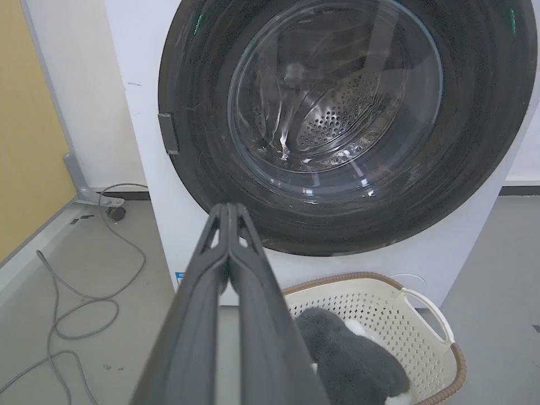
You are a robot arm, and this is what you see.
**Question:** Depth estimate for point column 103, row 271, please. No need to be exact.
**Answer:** 78 centimeters

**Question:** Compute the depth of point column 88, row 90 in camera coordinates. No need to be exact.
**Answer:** 89 centimeters

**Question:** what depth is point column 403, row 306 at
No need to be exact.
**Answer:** 56 centimeters

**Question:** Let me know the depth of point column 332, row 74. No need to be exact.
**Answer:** 42 centimeters

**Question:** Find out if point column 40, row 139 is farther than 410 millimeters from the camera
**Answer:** Yes

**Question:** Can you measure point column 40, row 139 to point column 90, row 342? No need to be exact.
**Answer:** 69 centimeters

